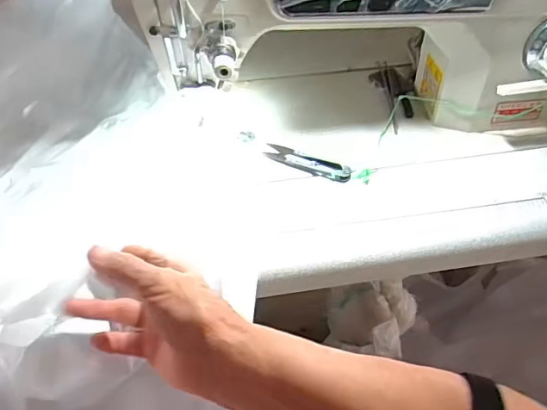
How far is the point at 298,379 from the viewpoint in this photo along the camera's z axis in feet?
0.931

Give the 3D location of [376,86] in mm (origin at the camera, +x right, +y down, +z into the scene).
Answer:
(121, -139, 565)

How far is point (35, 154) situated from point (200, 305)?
0.827 feet

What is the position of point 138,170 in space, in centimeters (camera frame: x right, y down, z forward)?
(-12.9, -3.3, 47.3)

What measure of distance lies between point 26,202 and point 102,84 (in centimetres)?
20.6

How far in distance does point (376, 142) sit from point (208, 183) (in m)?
0.178

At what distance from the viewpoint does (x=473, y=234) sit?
0.425 m

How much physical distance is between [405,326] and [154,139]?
0.355m

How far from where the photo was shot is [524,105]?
47.9 cm

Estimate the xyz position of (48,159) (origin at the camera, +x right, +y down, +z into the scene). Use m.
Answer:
(-0.202, -0.041, 0.449)

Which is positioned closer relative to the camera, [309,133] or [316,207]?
[316,207]

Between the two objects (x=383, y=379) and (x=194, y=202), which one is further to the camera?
(x=194, y=202)

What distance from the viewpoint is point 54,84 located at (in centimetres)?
55.1

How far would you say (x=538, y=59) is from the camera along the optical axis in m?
0.431

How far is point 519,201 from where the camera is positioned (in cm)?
44.2

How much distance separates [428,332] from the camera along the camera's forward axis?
0.747 m

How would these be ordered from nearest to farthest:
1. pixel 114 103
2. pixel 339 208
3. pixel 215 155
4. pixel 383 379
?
pixel 383 379 → pixel 339 208 → pixel 215 155 → pixel 114 103

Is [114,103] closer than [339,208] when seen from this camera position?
No

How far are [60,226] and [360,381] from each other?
28.2cm

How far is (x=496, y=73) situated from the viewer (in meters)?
0.455

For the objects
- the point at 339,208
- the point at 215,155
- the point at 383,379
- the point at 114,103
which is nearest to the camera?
the point at 383,379

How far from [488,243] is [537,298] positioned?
0.486 meters

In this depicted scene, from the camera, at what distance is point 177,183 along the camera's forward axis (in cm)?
47.4
